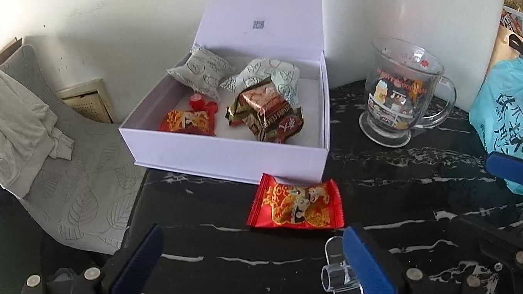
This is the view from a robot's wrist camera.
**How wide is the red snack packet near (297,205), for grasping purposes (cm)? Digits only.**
4

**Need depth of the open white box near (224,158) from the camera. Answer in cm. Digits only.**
23

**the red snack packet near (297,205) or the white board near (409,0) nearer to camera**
red snack packet

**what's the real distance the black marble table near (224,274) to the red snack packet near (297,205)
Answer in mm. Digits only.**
89

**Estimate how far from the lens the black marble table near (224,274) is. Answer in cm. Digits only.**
18

